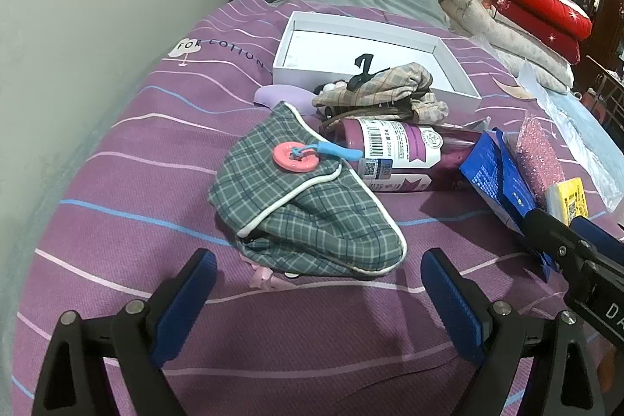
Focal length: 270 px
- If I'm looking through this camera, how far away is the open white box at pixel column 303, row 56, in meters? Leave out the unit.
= 0.363
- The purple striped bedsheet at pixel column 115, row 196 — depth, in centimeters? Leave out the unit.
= 13.6
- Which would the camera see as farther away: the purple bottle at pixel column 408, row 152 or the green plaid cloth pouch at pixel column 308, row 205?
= purple bottle
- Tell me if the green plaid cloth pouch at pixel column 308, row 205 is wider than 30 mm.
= yes
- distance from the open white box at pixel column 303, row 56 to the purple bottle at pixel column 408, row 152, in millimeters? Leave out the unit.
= 256
